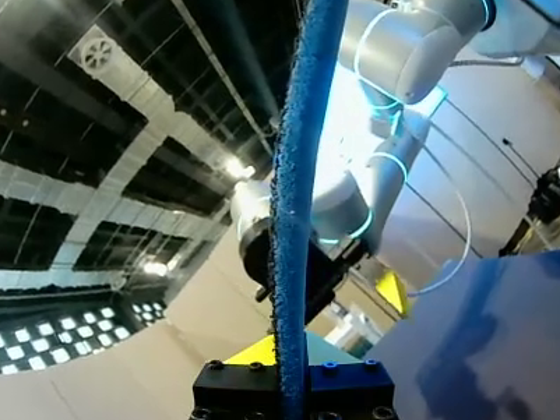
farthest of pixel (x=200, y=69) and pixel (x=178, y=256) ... pixel (x=178, y=256)
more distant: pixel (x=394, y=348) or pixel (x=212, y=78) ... pixel (x=212, y=78)
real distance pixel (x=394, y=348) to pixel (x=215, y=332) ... 6.9 feet
